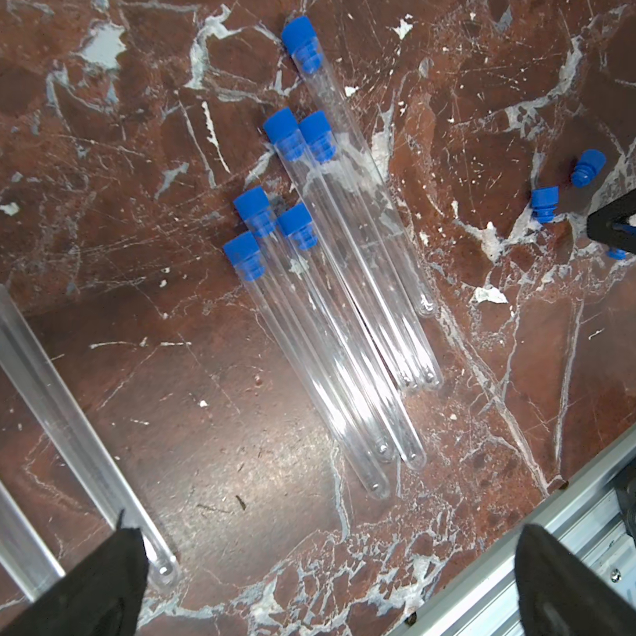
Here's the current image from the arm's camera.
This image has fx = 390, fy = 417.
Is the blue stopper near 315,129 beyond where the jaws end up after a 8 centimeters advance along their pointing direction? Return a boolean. True
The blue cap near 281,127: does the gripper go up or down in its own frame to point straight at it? Up.
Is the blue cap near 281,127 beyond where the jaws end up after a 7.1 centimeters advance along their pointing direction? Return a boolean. True
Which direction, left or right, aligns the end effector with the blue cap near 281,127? Left.
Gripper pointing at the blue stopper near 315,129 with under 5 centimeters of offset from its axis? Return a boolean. False
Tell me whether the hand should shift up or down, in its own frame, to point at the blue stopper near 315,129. Up.
